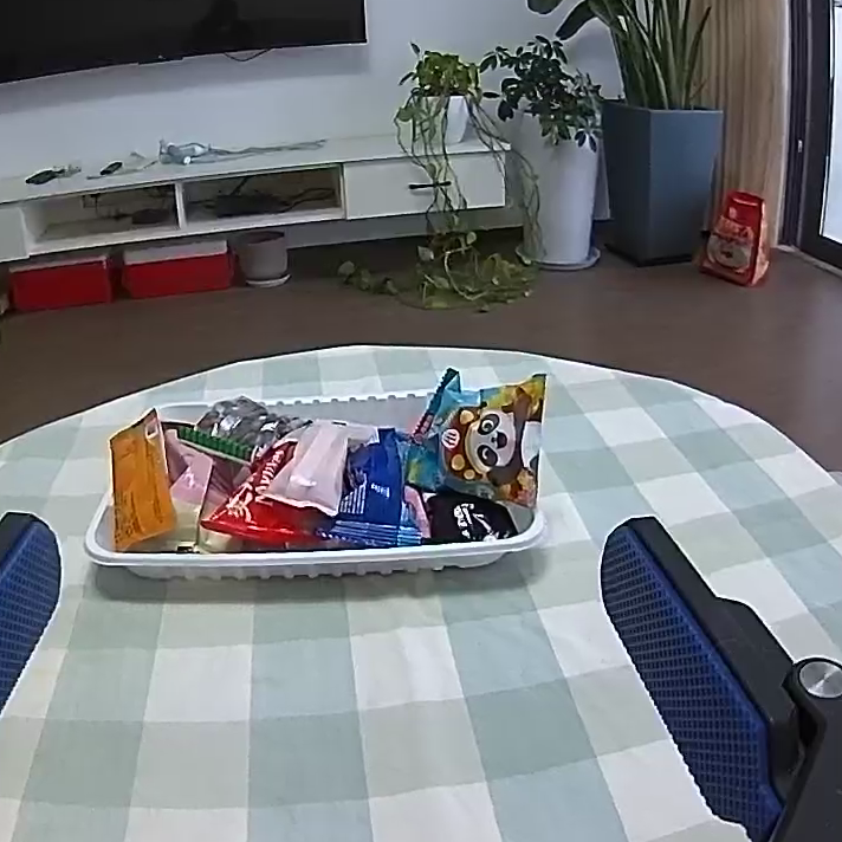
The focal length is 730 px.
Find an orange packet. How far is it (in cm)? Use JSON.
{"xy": [137, 454], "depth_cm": 49.5}
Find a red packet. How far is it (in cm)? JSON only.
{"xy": [736, 246], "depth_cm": 206.5}
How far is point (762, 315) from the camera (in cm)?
188.1
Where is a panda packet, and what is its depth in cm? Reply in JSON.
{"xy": [479, 444], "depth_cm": 47.6}
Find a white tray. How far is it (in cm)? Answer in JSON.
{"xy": [472, 556], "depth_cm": 42.7}
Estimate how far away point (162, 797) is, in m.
0.297
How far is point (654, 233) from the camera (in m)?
2.232
